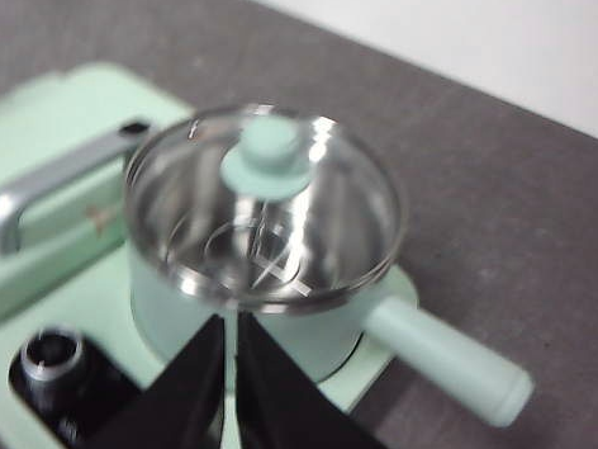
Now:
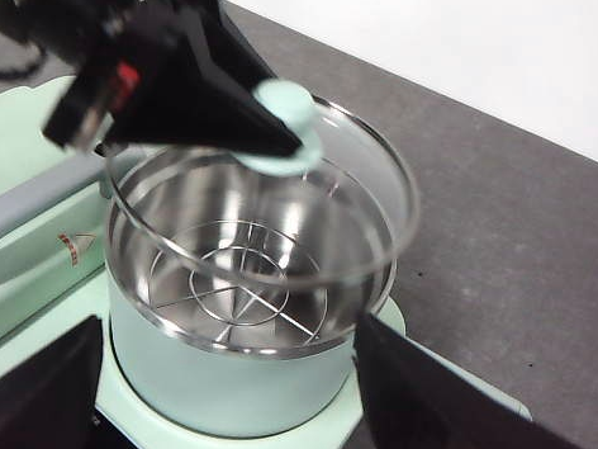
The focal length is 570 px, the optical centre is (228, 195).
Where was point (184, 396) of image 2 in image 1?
hidden
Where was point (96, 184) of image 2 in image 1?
[120, 158]
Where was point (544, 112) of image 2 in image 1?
[568, 100]
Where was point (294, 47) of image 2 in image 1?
[318, 40]
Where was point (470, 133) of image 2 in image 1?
[493, 122]
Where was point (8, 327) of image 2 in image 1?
[37, 291]
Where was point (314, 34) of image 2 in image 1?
[338, 28]
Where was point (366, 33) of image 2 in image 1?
[389, 25]
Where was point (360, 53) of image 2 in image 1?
[383, 46]
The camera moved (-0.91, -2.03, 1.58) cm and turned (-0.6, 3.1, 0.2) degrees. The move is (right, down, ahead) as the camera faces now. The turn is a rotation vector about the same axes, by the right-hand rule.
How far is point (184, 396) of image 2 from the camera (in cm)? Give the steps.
Match in image 1: hidden, so can't triangulate
Depth: about 29.4 cm
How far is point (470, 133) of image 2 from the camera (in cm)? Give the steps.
Match in image 1: (493, 122)
Lens distortion: small
With the camera's turn undone = (493, 122) rotated by (0.6, -3.1, -0.2) degrees = (456, 117)
Disparity in y = 117 - 133 = -16 px
Pixels from centre = 117 - 195 = -78 px
Depth = (focal length * move down - pixels from centre * move ahead) / disparity = (570 * (-2.03) - (-78) * 1.58) / (-16) = (-1157.1 - (-123.24)) / (-16) = -1033.86 / (-16) = 64.6 cm
